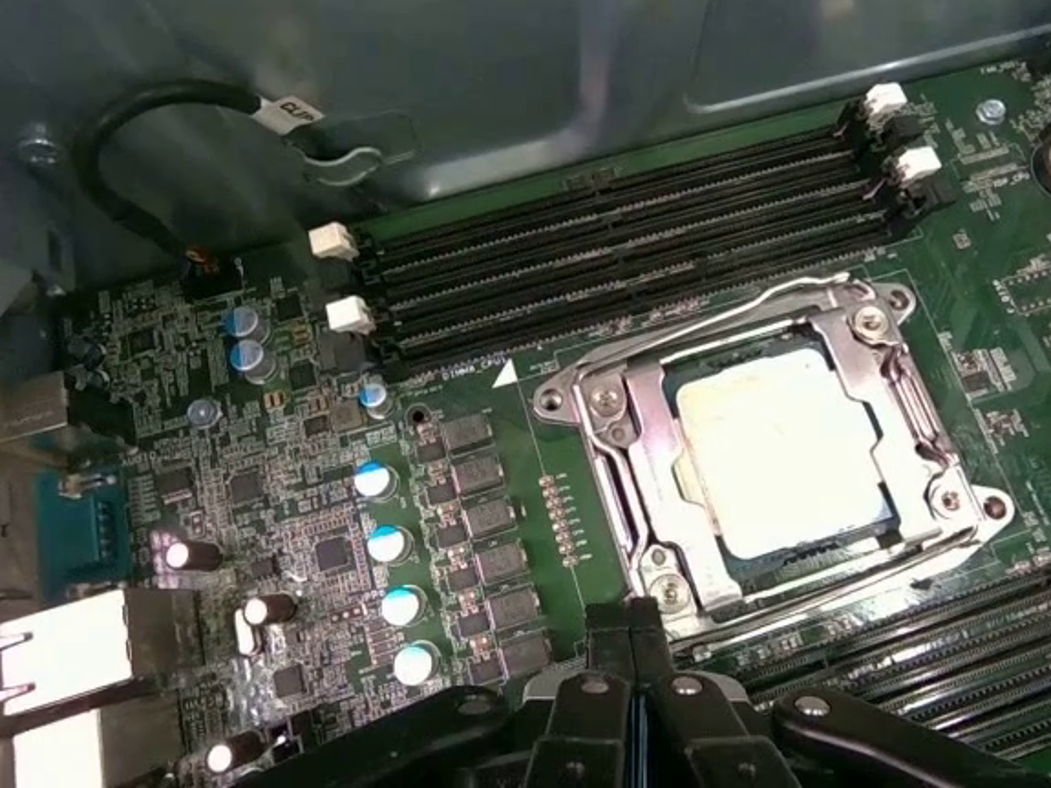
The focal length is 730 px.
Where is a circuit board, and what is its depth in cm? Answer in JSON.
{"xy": [1037, 330], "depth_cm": 18.8}
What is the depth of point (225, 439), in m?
0.174
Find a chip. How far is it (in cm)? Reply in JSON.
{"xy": [501, 560], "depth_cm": 16.0}
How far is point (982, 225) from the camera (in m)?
0.197
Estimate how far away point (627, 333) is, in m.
0.184
